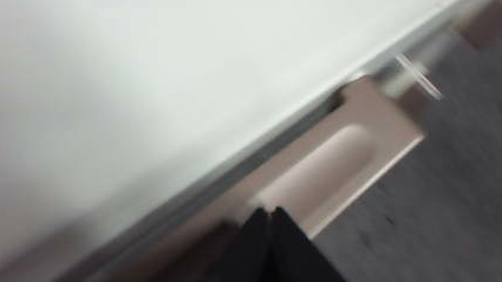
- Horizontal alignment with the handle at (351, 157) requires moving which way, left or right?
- Right.
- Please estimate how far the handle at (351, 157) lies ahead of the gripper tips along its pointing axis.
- 2.2 centimeters.
